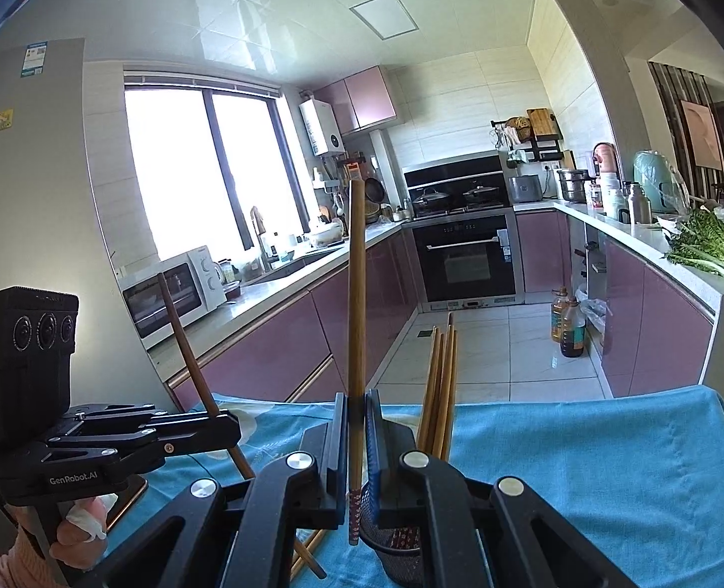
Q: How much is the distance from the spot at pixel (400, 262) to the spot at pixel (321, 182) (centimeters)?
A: 90.4
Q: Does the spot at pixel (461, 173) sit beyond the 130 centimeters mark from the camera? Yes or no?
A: yes
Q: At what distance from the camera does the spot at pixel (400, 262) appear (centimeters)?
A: 235.0
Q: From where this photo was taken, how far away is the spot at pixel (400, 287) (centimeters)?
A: 231.1
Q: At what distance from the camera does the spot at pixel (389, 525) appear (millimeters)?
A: 61
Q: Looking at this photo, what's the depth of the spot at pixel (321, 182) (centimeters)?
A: 238.0
